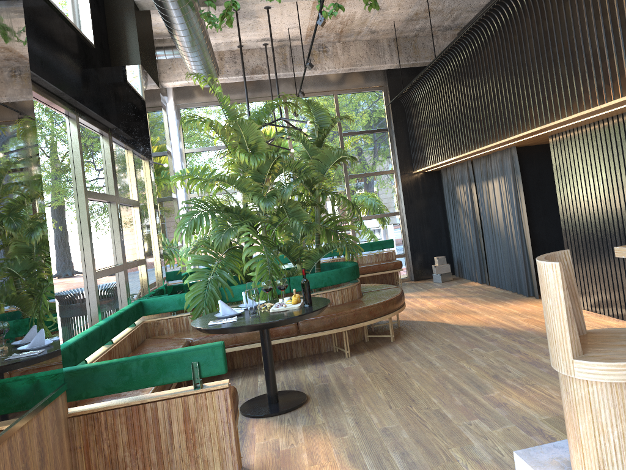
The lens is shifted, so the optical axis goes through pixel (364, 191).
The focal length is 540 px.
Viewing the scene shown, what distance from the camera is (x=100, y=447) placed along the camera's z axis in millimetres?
2701

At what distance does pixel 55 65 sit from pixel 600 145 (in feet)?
16.1

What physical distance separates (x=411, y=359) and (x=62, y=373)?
315 cm

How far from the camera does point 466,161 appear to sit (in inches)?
351

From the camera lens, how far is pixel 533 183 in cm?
744

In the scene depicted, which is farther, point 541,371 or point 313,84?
point 313,84

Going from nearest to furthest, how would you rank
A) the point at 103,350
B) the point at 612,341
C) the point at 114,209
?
the point at 612,341 → the point at 103,350 → the point at 114,209

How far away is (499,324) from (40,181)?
4.76m

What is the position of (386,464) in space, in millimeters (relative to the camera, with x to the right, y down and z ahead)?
(126, 1541, 3064)

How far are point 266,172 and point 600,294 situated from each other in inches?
154

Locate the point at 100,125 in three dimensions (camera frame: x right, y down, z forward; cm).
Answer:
(-258, -65, 531)

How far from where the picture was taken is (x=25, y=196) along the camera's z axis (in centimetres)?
253

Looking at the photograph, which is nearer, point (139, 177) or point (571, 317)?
point (571, 317)

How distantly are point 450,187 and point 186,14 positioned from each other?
19.4ft

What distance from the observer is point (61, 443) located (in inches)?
102

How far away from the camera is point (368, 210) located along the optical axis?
10.4m

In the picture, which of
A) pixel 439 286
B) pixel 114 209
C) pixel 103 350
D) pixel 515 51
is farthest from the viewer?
pixel 439 286

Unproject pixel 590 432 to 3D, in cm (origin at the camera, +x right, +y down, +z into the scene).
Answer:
(93, 100, 225)

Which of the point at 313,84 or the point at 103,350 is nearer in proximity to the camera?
the point at 103,350

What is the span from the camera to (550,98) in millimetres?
5408

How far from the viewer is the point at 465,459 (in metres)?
3.00

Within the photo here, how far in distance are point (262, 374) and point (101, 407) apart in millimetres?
2638

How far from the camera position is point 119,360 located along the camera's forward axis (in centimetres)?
279
